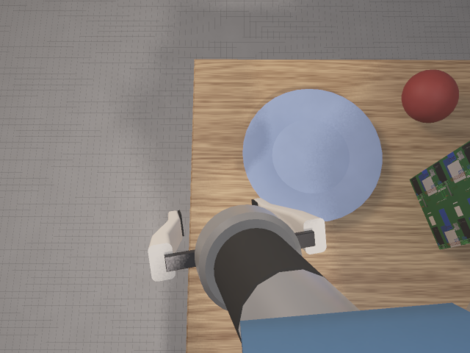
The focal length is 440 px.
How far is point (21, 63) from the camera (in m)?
1.338
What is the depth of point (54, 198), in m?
1.232
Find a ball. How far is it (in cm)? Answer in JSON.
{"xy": [429, 95], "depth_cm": 52.4}
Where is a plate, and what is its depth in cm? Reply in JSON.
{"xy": [313, 154], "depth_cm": 56.6}
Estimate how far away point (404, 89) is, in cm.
55.4
